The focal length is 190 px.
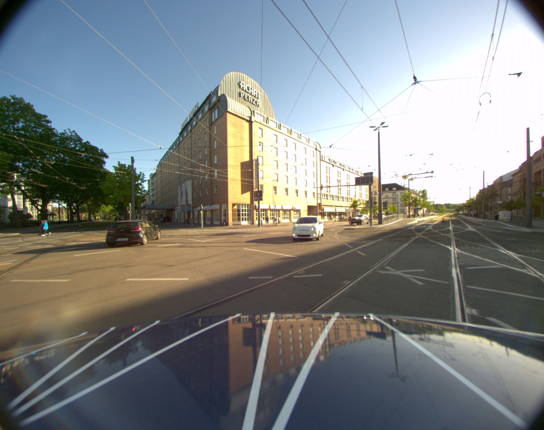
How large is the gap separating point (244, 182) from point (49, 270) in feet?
96.5

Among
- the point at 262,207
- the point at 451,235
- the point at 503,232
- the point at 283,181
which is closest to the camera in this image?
the point at 451,235

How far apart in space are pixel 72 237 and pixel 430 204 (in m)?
93.7

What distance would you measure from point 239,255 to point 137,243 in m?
6.28

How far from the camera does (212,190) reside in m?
37.2

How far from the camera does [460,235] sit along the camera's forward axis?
11.2 m

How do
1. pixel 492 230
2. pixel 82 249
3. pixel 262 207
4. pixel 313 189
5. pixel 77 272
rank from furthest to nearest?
pixel 313 189
pixel 262 207
pixel 492 230
pixel 82 249
pixel 77 272

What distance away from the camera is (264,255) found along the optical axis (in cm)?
797

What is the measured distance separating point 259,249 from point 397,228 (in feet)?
44.0

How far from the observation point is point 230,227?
2850cm

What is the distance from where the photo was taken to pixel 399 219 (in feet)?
98.0

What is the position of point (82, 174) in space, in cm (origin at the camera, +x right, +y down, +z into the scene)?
(-3742, -841, 3744)

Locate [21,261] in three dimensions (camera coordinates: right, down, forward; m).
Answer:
(-10.10, 1.77, 7.66)

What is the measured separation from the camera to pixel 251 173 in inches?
1403

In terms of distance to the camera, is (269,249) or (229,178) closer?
(269,249)

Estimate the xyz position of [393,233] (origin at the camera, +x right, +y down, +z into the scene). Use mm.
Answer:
(8282, 1095, 13113)

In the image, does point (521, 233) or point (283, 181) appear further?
point (283, 181)

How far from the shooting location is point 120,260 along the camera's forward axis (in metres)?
7.56

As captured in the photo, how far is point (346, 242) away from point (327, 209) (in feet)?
168

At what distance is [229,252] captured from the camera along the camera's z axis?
864 cm

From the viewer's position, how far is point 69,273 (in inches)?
229

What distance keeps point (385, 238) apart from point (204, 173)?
3746 cm

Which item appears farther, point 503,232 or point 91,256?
point 503,232
